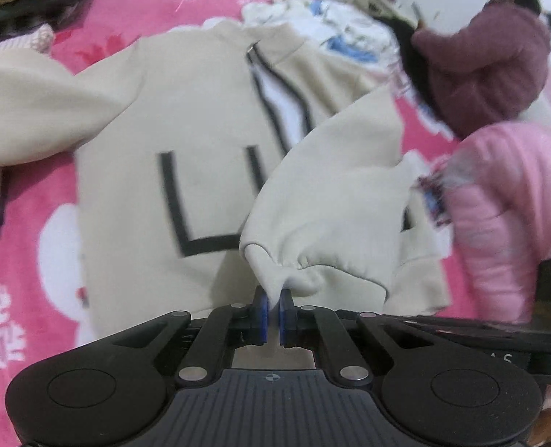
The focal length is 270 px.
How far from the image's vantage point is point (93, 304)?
0.198 m

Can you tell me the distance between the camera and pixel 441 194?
48.4cm

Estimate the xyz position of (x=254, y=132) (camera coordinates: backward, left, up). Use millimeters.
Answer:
(-330, 27, 115)

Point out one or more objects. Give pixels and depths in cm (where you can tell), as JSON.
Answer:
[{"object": "pink flowered blanket", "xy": [25, 239]}, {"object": "pink puffy jacket", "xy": [506, 209], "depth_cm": 37.6}, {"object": "cream zip-up jacket", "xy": [145, 144], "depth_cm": 25.8}]

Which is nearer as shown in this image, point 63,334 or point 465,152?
point 63,334

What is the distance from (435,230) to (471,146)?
0.575ft

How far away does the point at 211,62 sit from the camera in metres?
0.339

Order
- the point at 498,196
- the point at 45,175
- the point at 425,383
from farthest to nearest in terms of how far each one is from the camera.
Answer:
1. the point at 498,196
2. the point at 45,175
3. the point at 425,383

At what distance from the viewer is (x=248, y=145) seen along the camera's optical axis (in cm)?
31.9

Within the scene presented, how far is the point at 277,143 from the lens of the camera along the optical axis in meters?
0.338

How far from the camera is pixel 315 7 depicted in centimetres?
46.7

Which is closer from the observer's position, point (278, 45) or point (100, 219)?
point (100, 219)

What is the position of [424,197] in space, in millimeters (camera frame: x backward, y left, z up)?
(-471, -289, 52)

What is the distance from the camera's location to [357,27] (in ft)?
1.477

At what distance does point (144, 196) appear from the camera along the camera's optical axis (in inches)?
9.76

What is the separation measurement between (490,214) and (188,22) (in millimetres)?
661

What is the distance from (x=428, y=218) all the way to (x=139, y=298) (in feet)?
1.431

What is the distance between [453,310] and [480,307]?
0.340 feet
